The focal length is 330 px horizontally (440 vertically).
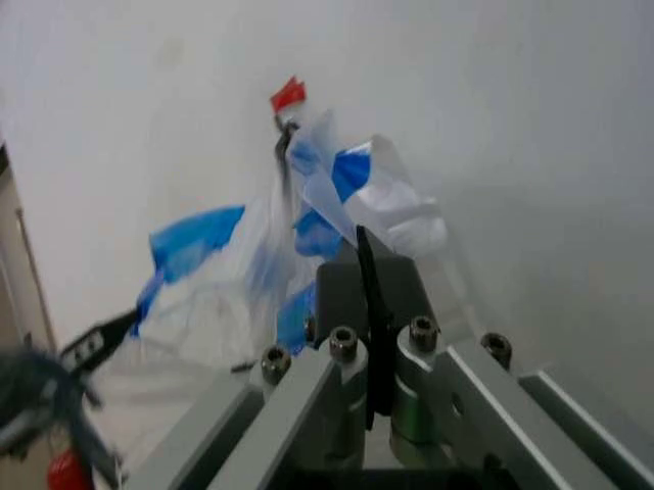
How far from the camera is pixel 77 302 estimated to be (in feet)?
2.624

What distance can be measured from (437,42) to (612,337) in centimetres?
31.9

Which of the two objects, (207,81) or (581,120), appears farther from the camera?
(207,81)

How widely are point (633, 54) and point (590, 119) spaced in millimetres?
55

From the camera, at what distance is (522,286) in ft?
1.276

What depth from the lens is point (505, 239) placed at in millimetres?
393

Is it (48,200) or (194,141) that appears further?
(48,200)

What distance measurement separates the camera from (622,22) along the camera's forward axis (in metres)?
0.333

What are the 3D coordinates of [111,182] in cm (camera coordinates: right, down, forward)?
(-44.9, -10.4, 70.7)

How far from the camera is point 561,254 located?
370mm

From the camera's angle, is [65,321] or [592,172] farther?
[65,321]

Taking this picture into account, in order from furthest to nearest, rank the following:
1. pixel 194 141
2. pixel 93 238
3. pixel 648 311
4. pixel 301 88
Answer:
pixel 93 238 > pixel 194 141 > pixel 301 88 > pixel 648 311

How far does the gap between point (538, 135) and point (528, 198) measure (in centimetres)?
5.4

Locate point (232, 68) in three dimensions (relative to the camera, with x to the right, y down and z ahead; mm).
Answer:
(-148, -222, 549)

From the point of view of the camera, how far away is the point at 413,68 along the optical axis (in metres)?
0.424

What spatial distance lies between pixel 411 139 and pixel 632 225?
0.796 feet

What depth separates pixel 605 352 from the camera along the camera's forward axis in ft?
1.175

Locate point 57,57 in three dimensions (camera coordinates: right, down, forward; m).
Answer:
(-0.610, -0.329, 0.763)

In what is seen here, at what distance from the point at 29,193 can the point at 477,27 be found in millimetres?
1061

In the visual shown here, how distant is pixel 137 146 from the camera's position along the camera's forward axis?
0.666 metres

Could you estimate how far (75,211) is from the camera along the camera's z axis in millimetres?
777

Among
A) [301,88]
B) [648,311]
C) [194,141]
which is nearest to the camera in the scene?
[648,311]

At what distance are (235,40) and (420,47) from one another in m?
0.300
